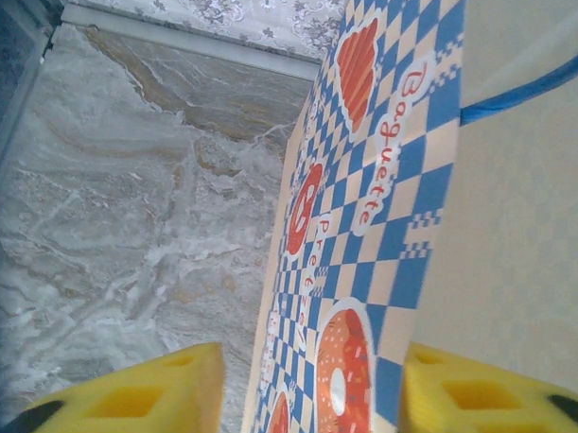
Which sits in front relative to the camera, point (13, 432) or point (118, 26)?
Point (13, 432)
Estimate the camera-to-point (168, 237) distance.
Approx. 35.2 cm
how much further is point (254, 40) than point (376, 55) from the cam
Approx. 28.2 cm
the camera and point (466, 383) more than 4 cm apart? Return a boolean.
True
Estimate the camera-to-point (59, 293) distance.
Approx. 33.6 cm
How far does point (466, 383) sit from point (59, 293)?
Approx. 36.3 cm
